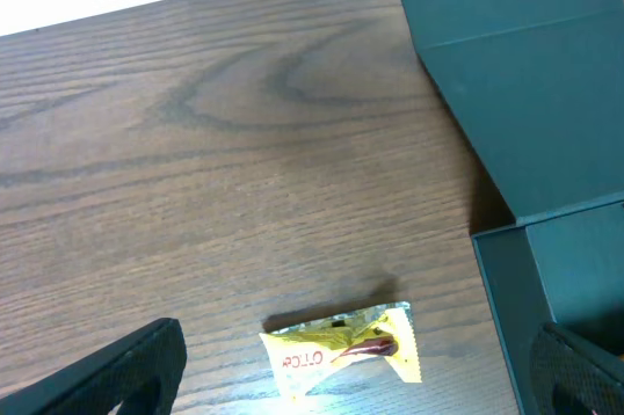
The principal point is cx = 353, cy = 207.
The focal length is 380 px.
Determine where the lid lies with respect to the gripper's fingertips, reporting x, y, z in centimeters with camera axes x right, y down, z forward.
(17.1, -10.7, 17.6)
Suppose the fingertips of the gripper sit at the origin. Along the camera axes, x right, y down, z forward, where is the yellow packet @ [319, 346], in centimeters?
(-2.2, 5.9, 15.6)
